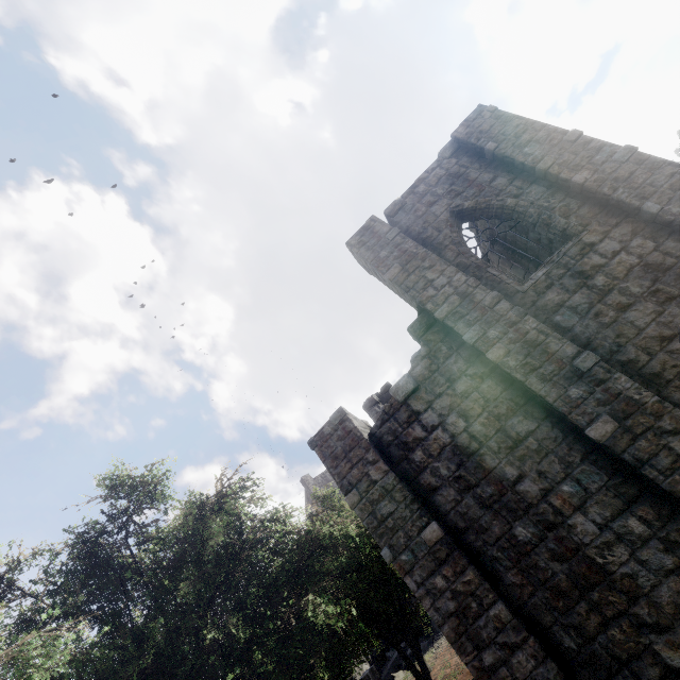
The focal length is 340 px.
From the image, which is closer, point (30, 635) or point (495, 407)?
point (30, 635)

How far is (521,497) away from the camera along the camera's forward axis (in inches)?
273

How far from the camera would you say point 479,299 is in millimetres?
8336

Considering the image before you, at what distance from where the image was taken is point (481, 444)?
7.54 metres

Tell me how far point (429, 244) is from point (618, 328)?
16.3 feet

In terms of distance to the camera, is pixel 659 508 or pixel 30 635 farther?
pixel 659 508

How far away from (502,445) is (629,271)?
475cm

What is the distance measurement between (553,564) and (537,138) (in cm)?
1023

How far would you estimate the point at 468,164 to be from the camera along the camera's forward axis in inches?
407

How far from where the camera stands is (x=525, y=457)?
7.12m

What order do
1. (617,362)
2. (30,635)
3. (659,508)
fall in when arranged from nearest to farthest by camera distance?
1. (30,635)
2. (659,508)
3. (617,362)

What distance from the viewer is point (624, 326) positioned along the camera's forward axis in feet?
23.4

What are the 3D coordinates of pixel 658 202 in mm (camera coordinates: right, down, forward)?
(6957, -3008, 7434)

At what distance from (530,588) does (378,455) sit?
3.72 metres

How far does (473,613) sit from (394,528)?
1.97m

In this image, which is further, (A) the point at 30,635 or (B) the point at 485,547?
(B) the point at 485,547

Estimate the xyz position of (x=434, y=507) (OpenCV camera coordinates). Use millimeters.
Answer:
(2083, 3707, 7531)

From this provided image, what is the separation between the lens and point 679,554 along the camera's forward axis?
574cm

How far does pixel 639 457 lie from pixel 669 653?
118 inches

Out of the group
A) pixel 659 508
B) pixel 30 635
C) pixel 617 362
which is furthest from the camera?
pixel 617 362

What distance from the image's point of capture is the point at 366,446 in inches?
329

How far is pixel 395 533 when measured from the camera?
24.4ft

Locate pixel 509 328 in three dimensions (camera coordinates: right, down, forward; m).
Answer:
(3.88, -0.26, 7.78)
